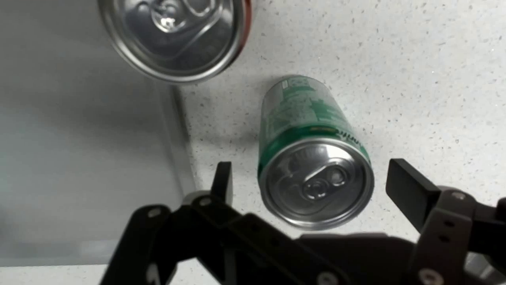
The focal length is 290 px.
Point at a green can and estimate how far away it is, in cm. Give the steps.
Location: (315, 169)
Edges: (259, 184), (351, 128)
Apparent span = √((351 - 259)² + (184 - 128)²) = 108 px
Real span ≈ 5.2 cm
Depth = focal length · real span / apparent span = 290 · 5.2 / 108 = 14.0 cm
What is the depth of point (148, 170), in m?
0.26
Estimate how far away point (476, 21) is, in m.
0.19
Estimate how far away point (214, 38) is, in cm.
10.8
